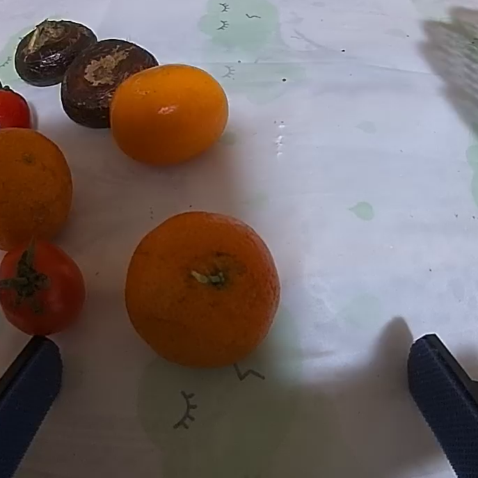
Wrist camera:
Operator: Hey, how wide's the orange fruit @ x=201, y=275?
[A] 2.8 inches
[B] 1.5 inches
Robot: B
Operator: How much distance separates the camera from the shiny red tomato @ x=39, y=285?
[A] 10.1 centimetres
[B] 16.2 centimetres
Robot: A
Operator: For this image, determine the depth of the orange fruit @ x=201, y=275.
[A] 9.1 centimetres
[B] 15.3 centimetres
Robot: A
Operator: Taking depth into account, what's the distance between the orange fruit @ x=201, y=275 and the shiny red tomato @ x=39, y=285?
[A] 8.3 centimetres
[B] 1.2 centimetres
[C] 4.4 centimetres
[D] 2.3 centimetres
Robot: C
